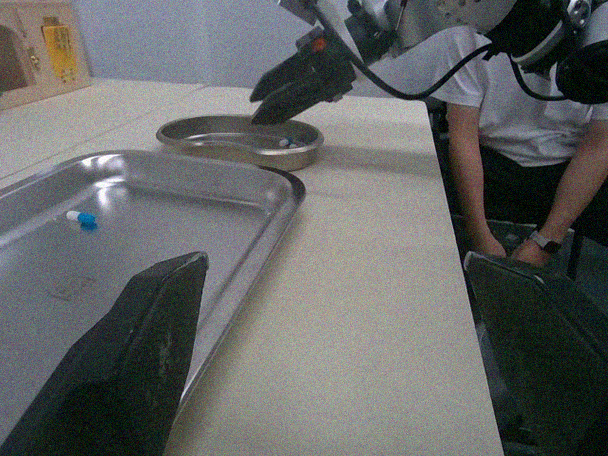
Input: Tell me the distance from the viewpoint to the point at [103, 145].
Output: The depth is 42 centimeters.
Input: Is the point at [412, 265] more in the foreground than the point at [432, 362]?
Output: no
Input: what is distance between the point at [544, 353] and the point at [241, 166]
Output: About 27 centimeters, straight-line.
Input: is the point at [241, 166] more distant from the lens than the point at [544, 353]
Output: yes
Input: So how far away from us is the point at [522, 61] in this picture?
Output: I'd say 32 centimeters.
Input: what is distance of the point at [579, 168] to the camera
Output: It's 87 centimeters away.
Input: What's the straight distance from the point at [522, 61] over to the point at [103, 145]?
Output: 43 centimeters or so.
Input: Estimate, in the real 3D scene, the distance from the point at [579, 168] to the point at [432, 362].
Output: Just about 92 centimeters.
